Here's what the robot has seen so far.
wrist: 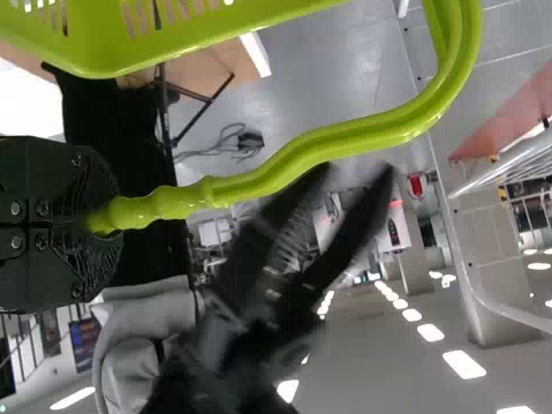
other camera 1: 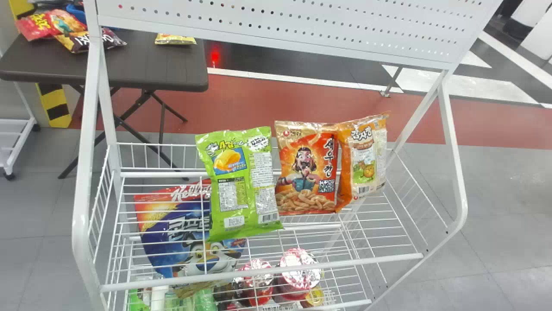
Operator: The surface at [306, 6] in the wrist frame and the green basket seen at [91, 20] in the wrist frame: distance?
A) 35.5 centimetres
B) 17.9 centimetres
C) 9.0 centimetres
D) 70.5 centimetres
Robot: B)
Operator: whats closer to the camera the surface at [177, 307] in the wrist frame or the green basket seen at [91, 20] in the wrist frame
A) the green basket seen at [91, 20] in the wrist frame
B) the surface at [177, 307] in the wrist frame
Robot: A)
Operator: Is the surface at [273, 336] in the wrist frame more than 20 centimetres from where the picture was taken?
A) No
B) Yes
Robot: B)
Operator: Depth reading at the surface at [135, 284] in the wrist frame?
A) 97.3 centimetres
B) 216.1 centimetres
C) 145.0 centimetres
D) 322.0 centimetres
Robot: C)
